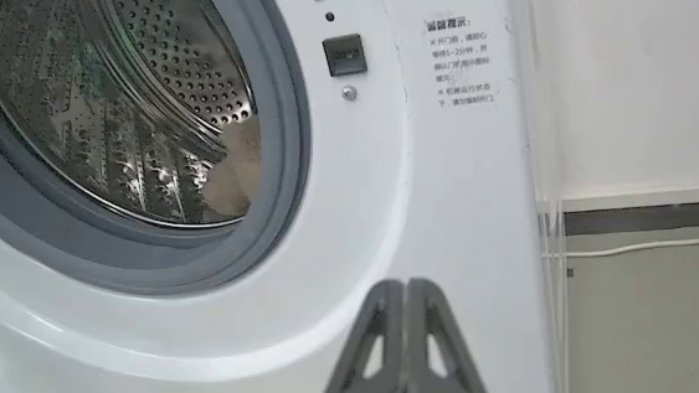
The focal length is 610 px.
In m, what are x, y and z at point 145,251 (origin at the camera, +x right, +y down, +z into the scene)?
(-0.181, 0.049, 0.551)

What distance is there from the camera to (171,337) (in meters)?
0.54

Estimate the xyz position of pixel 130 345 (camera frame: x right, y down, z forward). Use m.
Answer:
(-0.200, 0.136, 0.557)

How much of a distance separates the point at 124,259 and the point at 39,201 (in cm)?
9.8

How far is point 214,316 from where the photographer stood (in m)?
0.51

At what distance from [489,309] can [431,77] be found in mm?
161

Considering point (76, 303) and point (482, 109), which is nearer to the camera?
point (482, 109)

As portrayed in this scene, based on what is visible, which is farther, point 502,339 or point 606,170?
point 606,170

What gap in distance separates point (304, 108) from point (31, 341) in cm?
37.0

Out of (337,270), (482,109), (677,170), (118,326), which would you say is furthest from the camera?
(677,170)

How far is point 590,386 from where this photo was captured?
692mm

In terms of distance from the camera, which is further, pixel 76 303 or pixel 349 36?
pixel 76 303

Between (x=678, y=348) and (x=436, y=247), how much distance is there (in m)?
0.49

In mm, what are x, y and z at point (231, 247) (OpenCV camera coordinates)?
(-88, 38, 460)

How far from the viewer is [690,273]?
2.663 feet

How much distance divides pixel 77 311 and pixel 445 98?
40.1cm

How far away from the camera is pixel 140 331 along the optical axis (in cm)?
54.5

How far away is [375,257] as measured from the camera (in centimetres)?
42.3

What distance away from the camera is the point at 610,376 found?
2.290 ft

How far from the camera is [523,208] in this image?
356mm

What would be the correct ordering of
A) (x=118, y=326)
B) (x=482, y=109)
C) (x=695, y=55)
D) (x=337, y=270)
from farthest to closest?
(x=695, y=55), (x=118, y=326), (x=337, y=270), (x=482, y=109)

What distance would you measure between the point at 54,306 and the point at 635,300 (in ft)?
2.29

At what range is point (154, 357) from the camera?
55.1 centimetres
